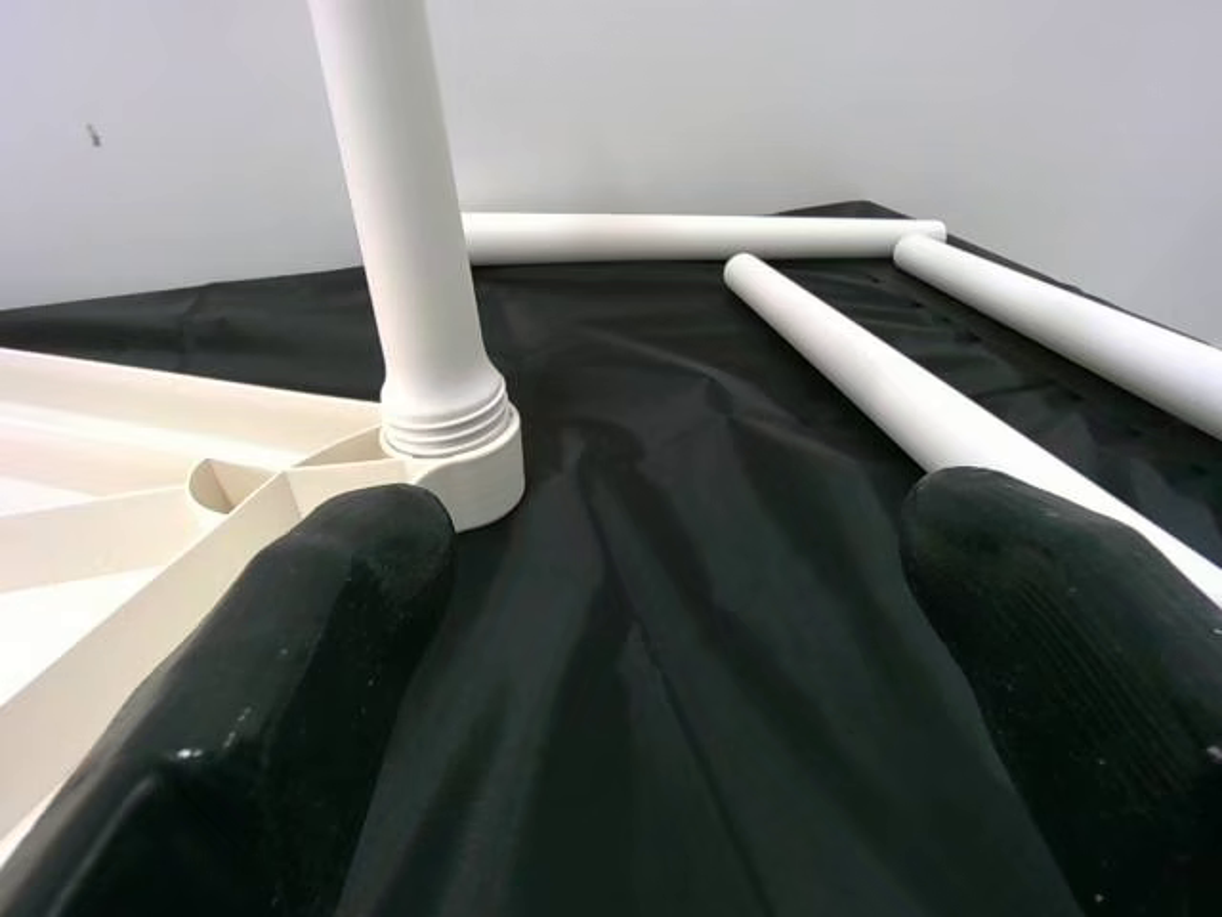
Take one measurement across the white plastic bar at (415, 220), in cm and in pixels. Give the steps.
Physical span ≈ 3.4 cm
Edge pixels: (358, 231), (459, 213)
Apparent span = √((459 − 358)² + (231 − 213)²) = 103 px
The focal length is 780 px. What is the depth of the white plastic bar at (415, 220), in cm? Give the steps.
Distance from the camera = focal length × physical span ÷ apparent span = 780 × 3.4 ÷ 103 = 25.7 cm
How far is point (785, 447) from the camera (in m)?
0.34
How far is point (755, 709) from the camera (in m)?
0.22
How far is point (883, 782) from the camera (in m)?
0.20
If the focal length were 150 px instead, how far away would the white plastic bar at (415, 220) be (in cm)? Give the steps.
Distance from the camera = focal length × physical span ÷ apparent span = 150 × 3.4 ÷ 103 = 5.0 cm
